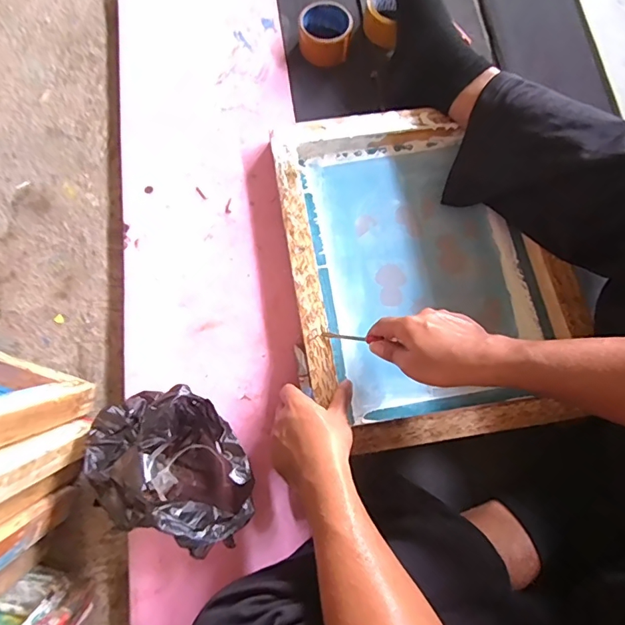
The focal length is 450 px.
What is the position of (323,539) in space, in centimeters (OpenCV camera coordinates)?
(1.0, 20.3, 40.8)

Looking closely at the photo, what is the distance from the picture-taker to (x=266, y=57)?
726 mm

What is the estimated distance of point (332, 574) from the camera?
38.4cm

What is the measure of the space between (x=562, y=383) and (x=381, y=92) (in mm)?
549

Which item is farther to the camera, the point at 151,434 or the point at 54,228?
the point at 54,228

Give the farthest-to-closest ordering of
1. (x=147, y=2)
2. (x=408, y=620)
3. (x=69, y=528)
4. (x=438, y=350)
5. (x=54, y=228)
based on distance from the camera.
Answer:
(x=147, y=2) → (x=54, y=228) → (x=69, y=528) → (x=438, y=350) → (x=408, y=620)

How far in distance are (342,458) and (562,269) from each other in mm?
386

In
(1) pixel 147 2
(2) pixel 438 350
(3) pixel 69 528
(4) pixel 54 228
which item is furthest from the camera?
(1) pixel 147 2

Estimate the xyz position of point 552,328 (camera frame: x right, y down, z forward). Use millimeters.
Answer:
(320, 21, 602)

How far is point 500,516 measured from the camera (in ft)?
1.625

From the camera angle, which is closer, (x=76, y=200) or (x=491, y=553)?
(x=491, y=553)

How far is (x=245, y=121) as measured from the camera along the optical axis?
2.316 ft

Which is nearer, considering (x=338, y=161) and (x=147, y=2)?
(x=338, y=161)

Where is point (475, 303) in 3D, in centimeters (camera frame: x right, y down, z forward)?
(22.5, -1.3, 62.3)

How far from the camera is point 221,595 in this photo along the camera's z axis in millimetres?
446

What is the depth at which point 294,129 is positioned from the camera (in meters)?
0.652

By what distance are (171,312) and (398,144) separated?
420 mm

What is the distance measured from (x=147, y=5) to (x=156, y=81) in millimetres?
152

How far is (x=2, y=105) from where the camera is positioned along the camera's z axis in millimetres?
725

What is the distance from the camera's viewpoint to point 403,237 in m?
0.644

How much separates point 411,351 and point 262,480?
0.806 feet

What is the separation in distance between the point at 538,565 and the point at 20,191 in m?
0.831

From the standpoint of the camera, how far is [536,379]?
1.357ft
